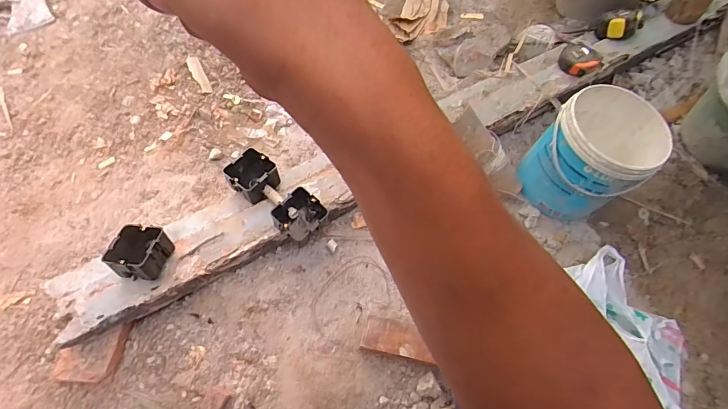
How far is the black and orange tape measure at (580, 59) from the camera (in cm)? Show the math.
Edge pixels: (557, 59), (602, 59)
Physical size ≈ 9.5 cm
Size in pixels = 602 − 557 = 45 px
Focal length ≈ 410 px
Depth = focal length × physical size ÷ size in pixels = 410 × 9.5 ÷ 45 = 86.6 cm
